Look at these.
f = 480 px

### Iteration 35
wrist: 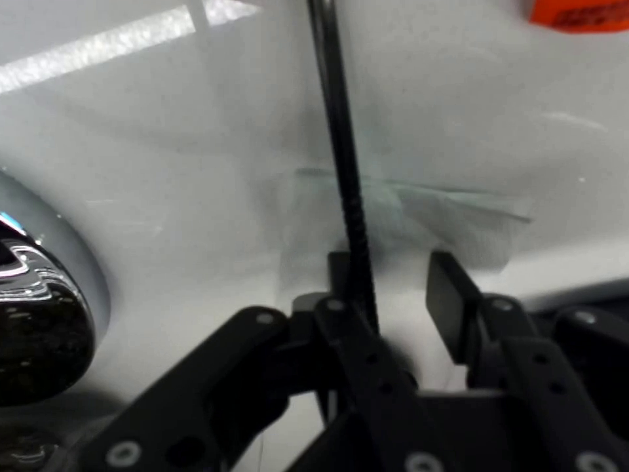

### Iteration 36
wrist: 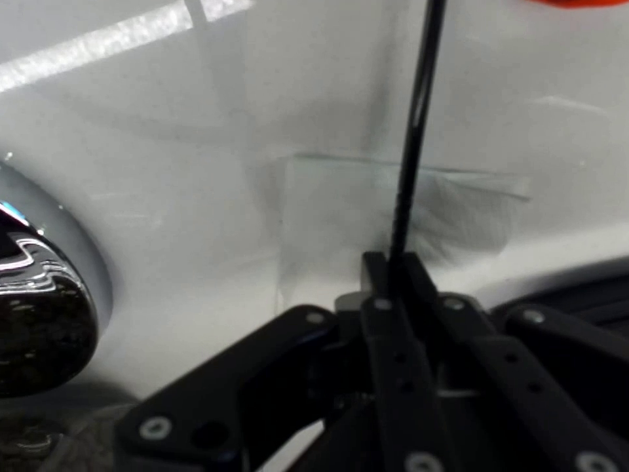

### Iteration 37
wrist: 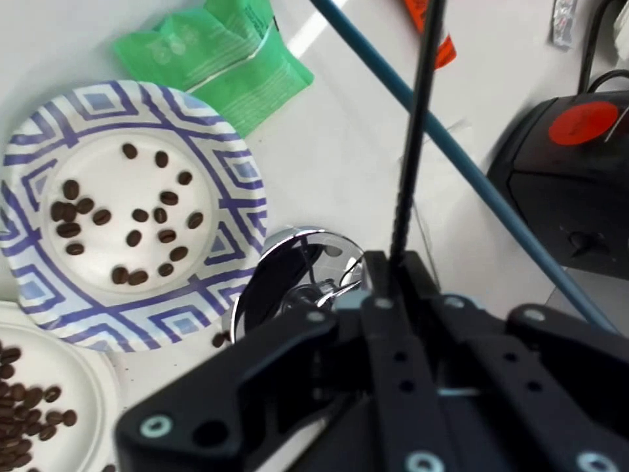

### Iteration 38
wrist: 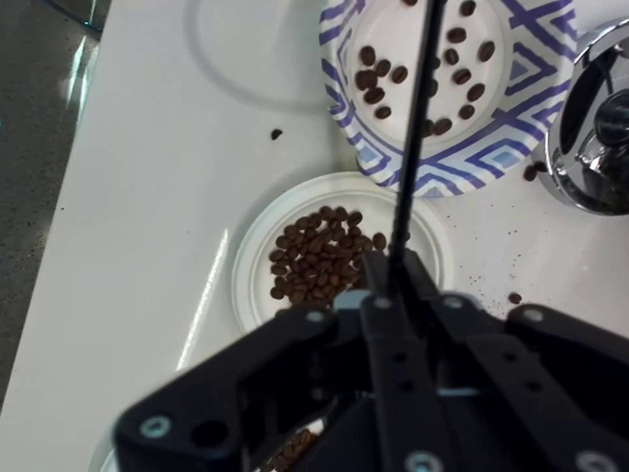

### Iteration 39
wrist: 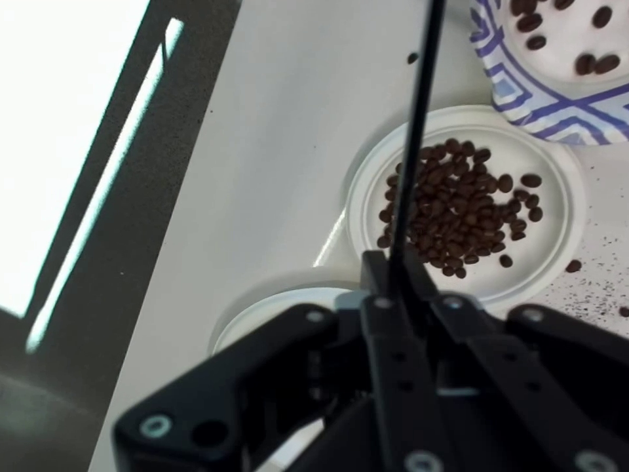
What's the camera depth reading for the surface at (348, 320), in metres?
The distance from the camera to the surface at (348, 320) is 0.130 m.
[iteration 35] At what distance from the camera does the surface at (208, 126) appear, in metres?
Seen from the camera, the surface at (208, 126) lies at a depth of 0.145 m.
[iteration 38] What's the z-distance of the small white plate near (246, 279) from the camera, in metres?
Relative to the camera, the small white plate near (246, 279) sits at a depth of 0.306 m.
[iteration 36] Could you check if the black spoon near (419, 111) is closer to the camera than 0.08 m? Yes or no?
no
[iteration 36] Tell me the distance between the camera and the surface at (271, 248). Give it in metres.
The camera is separated from the surface at (271, 248) by 0.179 m.
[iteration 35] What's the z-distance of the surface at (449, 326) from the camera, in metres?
The surface at (449, 326) is at a depth of 0.147 m.
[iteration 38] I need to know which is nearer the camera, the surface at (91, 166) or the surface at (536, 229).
Between the surface at (91, 166) and the surface at (536, 229), the one more in the foreground is the surface at (91, 166).
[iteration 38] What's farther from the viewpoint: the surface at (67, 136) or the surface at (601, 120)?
Of the surface at (67, 136) and the surface at (601, 120), the one sitting further away is the surface at (67, 136).
